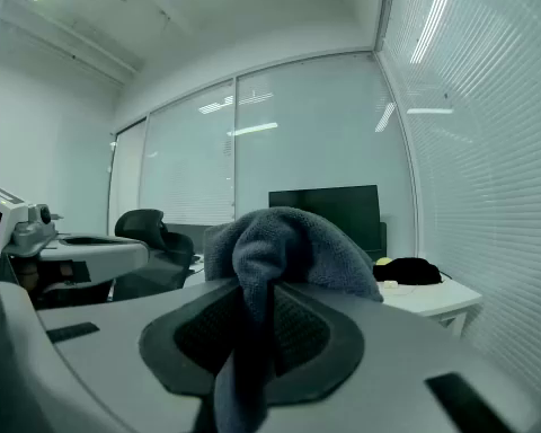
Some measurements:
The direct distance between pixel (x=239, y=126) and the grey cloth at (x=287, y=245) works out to 1452 mm.
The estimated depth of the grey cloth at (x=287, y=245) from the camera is 98 mm.
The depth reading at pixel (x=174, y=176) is 1523 mm.
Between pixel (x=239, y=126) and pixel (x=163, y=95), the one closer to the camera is pixel (x=239, y=126).
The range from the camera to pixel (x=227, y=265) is 107 mm.
